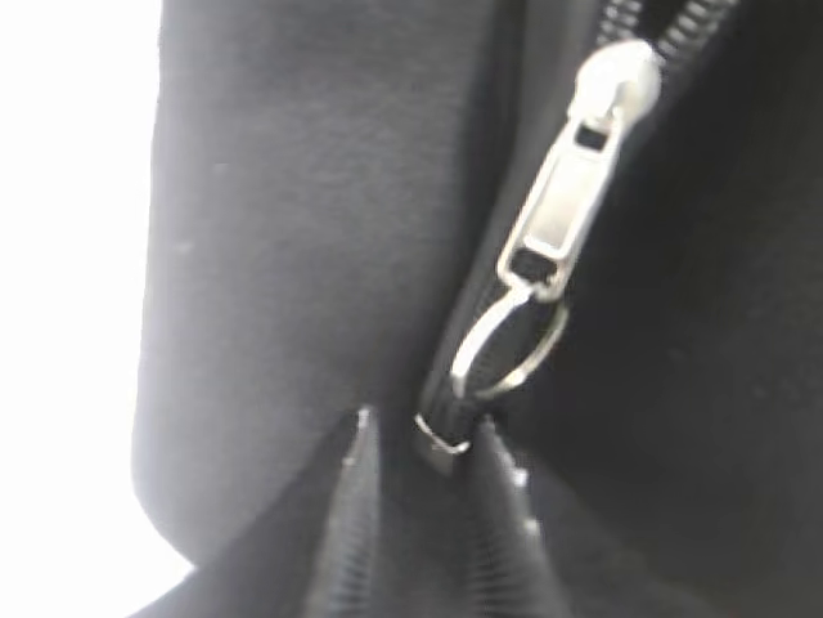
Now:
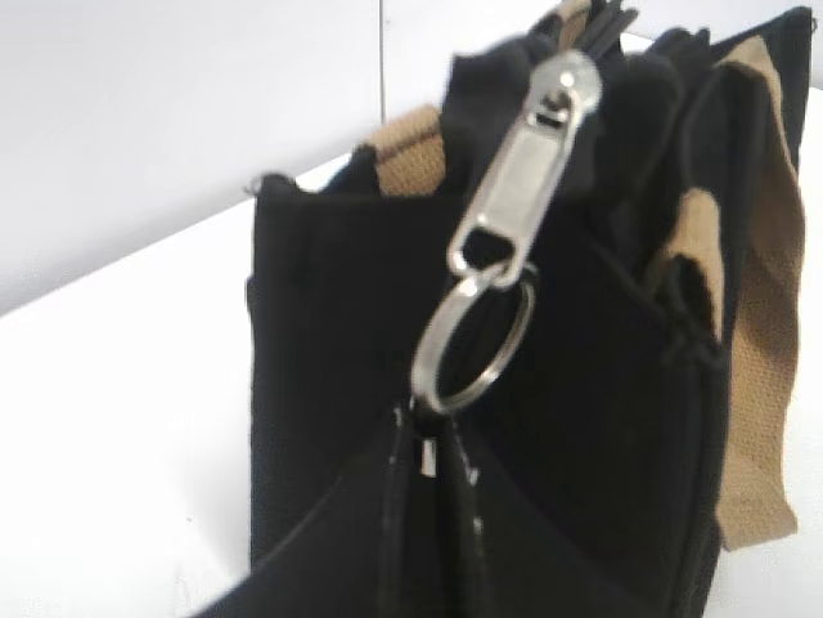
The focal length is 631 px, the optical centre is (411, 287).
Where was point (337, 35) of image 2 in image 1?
out of view
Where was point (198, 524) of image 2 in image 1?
[64, 402]
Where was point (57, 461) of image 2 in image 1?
out of view
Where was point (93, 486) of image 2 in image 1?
out of view
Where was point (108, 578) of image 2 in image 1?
out of view
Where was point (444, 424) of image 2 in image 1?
on the gripper
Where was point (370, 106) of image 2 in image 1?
out of view
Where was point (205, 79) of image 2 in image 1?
out of view
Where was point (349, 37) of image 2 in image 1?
out of view
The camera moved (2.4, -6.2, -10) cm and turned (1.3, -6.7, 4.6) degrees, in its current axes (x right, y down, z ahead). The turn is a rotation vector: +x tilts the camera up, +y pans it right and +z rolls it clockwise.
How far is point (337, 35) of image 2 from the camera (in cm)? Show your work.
In image 1: out of view, so can't triangulate
Depth: about 50.6 cm
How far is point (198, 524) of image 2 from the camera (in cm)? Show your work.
In image 1: (64, 402)
Lens distortion: small
With the camera's turn undone = (64, 402) rotated by (-1.3, 6.7, -4.6) degrees = (163, 434)
Parallax in y = 434 - 524 = -90 px
Pixels from centre = 434 - 287 = 147 px
Depth = (focal length * move down - pixels from centre * move ahead) / parallax = (631 * (-6.2) - 147 * (-10)) / (-90) = (-3912.2 - (-1470)) / (-90) = -2442.2 / (-90) = 27.1 cm
